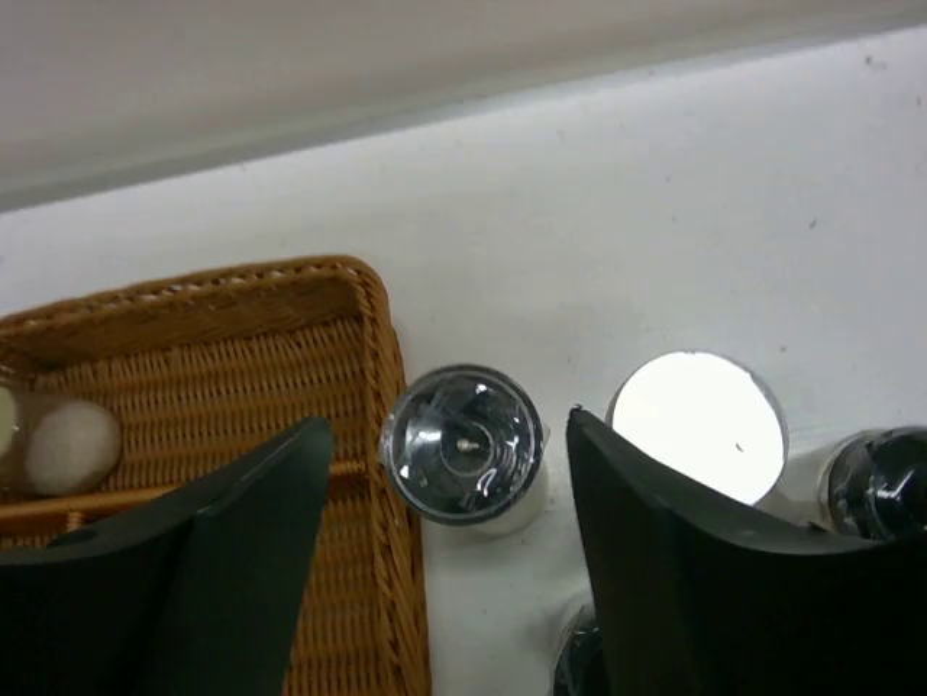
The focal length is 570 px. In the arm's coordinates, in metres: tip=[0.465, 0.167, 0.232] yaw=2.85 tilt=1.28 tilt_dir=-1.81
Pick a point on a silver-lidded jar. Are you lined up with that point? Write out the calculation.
Silver-lidded jar: pixel (461, 441)
Spot straight below the gripper: (488, 478)
Error right in the image ≈ -0.011 m
Error up in the image ≈ 0.015 m
Image right, in the arm's axes = (cos(yaw), sin(yaw)) = (cos(2.85), sin(2.85)) = (-0.958, 0.287)
Image up, in the arm's axes = (-sin(yaw), cos(yaw)) = (-0.287, -0.958)
Move = error right * image right + error up * image up = -0.011 * (-0.958, 0.287) + 0.015 * (-0.287, -0.958) = (0.006, -0.018) m
New position = tip + move = (0.465, 0.167) + (0.006, -0.018) = (0.471, 0.149) m
Distance to move = sqrt(0.006^2 + (-0.018)^2) = 0.019 m
Lined up (within 0.02 m)? 0.019 < 0.02, so yes
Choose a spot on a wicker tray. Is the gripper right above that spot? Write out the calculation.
Wicker tray: pixel (204, 361)
Spot straight below the gripper: (488, 478)
Error right in the image ≈ -0.210 m
Error up in the image ≈ 0.108 m
Image right, in the arm's axes = (cos(yaw), sin(yaw)) = (cos(2.85), sin(2.85)) = (-0.958, 0.287)
Image up, in the arm's axes = (-sin(yaw), cos(yaw)) = (-0.287, -0.958)
Move = error right * image right + error up * image up = -0.210 * (-0.958, 0.287) + 0.108 * (-0.287, -0.958) = (0.170, -0.164) m
New position = tip + move = (0.465, 0.167) + (0.170, -0.164) = (0.635, 0.003) m
Distance to move = sqrt(0.170^2 + (-0.164)^2) = 0.236 m
Lined up (within 0.02 m)? 0.236 >= 0.02, so no
